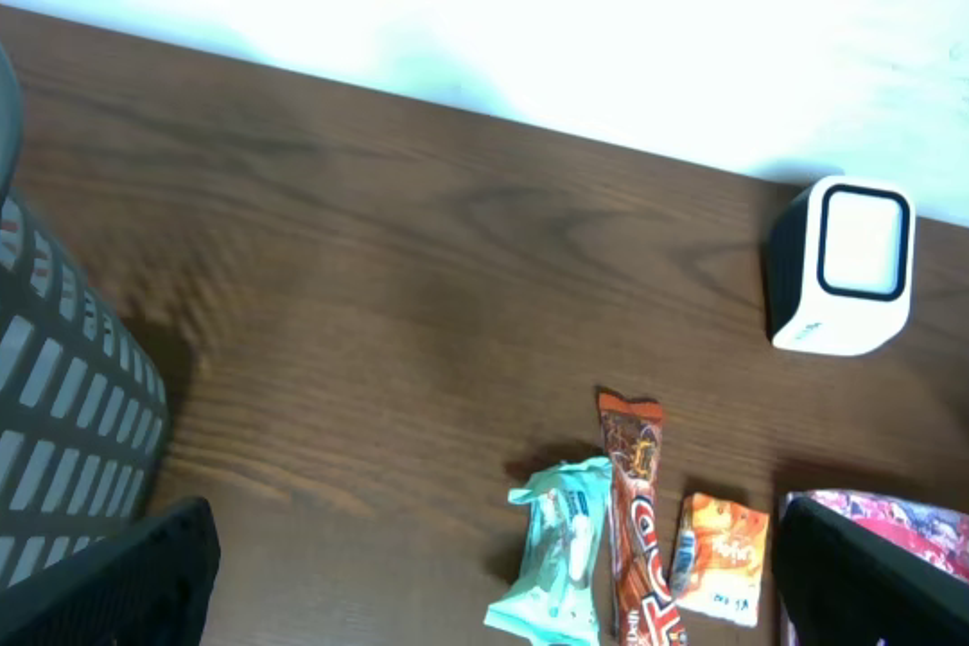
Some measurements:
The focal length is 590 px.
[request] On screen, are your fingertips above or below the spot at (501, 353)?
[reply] below
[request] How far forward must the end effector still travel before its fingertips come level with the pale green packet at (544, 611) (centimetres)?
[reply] roughly 16.7 cm
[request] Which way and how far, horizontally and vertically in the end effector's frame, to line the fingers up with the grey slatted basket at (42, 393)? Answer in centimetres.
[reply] left: 17.8 cm, down: 5.3 cm
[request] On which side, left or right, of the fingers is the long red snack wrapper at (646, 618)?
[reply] right
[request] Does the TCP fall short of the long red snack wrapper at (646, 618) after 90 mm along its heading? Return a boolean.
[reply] true
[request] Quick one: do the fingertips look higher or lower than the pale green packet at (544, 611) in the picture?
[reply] higher
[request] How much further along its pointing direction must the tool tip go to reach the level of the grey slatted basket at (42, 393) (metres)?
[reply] roughly 0.121 m
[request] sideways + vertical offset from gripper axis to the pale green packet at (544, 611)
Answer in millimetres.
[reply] right: 31 mm, down: 237 mm
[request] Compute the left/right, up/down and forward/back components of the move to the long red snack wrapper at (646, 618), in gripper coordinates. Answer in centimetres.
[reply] right: 9.7 cm, down: 25.5 cm, forward: 17.6 cm
